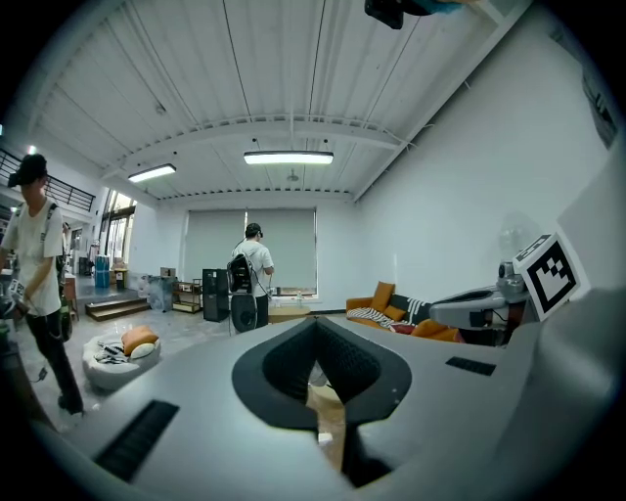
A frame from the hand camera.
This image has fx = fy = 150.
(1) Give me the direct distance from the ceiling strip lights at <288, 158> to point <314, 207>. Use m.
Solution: Roughly 2.09 meters in a straight line.
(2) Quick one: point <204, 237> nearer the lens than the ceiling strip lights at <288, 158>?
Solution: No.
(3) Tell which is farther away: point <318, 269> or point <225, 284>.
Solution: Point <318, 269>, I'd say.
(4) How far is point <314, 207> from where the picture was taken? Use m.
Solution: Roughly 3.89 meters from the viewpoint.
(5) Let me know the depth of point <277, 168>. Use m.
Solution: About 2.68 meters.
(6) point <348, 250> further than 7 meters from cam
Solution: No.
